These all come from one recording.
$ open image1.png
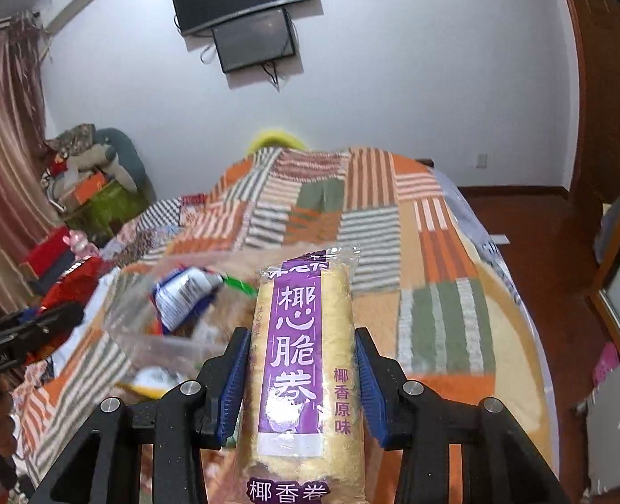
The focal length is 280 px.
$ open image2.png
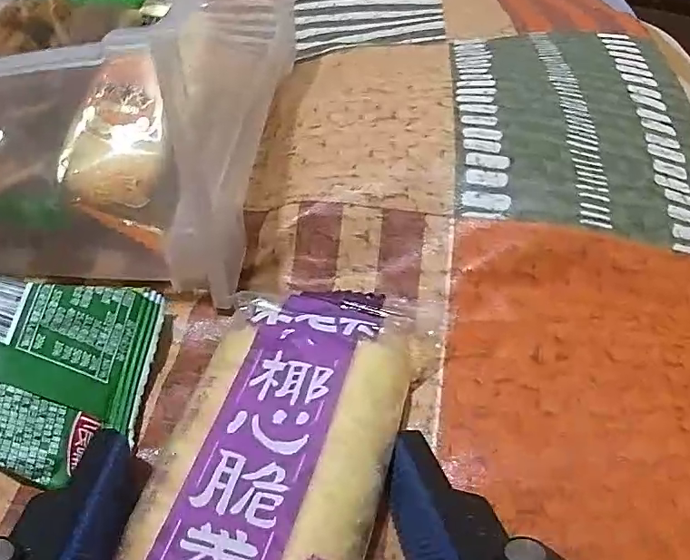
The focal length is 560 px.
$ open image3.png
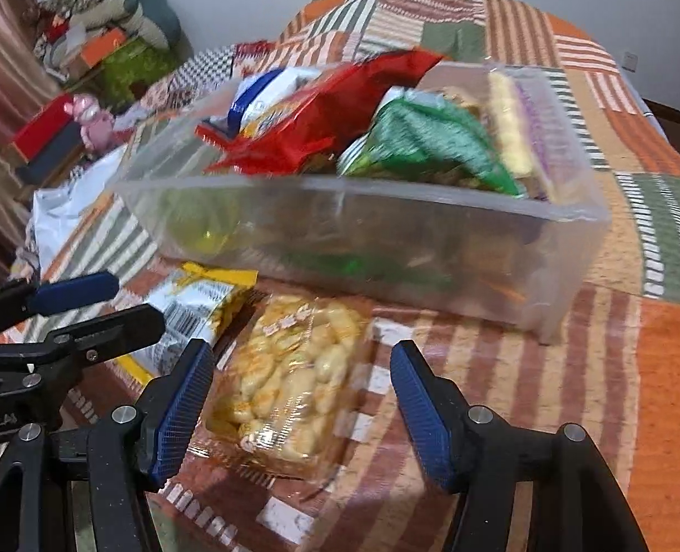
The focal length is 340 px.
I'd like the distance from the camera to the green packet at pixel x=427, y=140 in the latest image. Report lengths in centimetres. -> 10.7 cm
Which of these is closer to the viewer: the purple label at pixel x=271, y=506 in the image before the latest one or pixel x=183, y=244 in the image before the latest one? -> the purple label at pixel x=271, y=506 in the image before the latest one
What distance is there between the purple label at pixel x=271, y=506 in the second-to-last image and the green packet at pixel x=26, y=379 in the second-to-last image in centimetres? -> 6.3 cm
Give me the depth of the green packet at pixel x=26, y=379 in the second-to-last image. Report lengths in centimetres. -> 10.8 cm
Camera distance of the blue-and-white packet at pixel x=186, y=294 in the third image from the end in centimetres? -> 27.9 cm
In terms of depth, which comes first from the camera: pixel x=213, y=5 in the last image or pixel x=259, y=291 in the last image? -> pixel x=259, y=291 in the last image
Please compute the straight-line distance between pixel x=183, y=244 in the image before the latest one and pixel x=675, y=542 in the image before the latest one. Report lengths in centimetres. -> 13.8 cm
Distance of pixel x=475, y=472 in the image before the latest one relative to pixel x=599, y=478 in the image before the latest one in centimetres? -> 3.1 cm
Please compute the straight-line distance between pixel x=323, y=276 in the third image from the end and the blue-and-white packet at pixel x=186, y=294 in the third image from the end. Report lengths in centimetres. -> 21.6 cm
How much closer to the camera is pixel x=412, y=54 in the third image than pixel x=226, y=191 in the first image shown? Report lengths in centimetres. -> 53.2 cm
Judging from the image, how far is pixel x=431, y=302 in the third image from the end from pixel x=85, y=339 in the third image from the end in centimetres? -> 59.5 cm
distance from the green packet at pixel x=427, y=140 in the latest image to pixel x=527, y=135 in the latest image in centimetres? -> 6.5 cm
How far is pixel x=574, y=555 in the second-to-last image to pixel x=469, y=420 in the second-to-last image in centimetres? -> 4.0 cm
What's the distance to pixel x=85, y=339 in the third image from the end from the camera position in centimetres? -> 38.9 cm
